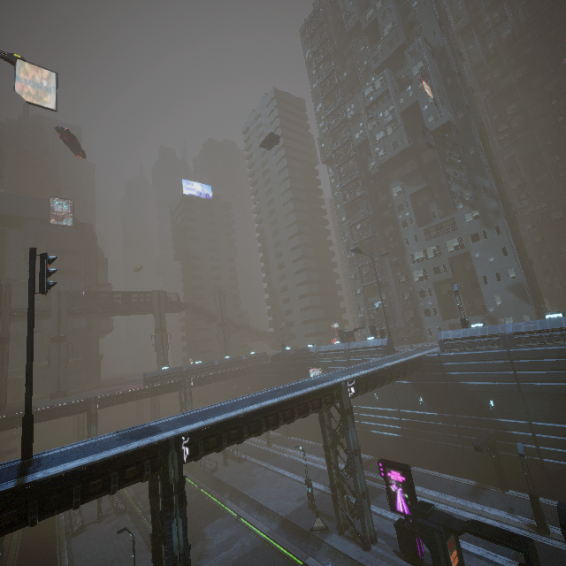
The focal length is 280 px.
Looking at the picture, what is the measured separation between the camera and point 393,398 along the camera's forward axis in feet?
110

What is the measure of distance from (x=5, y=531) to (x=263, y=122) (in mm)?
87919

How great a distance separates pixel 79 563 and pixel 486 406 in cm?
3841

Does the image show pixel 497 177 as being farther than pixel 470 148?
Yes

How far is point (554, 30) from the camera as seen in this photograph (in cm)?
5175

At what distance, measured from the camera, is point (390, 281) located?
47.8 m

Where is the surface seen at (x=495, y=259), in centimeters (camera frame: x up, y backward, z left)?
(311, -3759, -2825)

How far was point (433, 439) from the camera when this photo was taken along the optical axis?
29828mm

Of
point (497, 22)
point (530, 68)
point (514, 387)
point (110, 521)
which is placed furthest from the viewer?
point (497, 22)

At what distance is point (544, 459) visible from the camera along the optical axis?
76.1ft

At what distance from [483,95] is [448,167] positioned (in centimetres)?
3392

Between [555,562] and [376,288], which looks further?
[376,288]

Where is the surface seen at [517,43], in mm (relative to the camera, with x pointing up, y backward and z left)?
(47126, -55750, -46255)

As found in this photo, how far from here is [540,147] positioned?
173 ft

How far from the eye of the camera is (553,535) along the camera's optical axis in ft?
63.6

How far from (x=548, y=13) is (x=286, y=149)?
54.5 metres

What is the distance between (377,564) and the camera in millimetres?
19250

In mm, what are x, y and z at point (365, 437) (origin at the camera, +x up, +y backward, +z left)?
(-19887, -36469, -10656)

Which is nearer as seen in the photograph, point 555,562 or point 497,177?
point 555,562

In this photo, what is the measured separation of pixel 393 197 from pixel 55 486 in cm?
5242

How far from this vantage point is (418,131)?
45.7 m

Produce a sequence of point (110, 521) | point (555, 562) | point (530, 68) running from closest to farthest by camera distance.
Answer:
point (555, 562), point (110, 521), point (530, 68)

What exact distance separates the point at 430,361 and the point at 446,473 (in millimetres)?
11347
